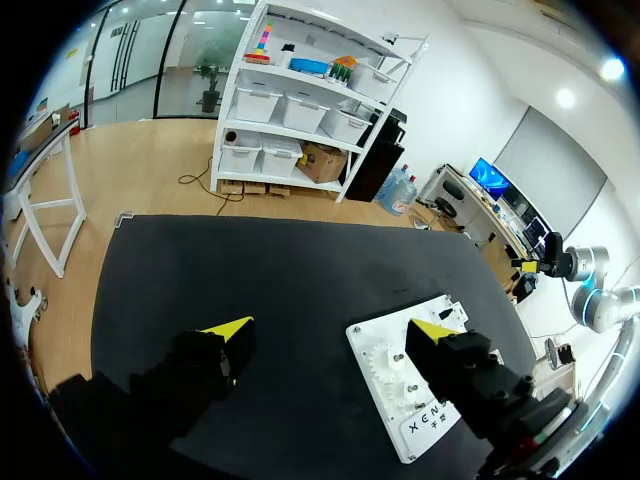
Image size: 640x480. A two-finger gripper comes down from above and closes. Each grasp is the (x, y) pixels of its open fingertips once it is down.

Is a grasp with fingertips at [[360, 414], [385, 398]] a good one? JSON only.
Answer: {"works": false, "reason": "misses"}

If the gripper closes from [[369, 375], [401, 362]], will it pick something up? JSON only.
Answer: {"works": true}

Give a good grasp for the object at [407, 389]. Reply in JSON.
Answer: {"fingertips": [[381, 388], [405, 372]]}

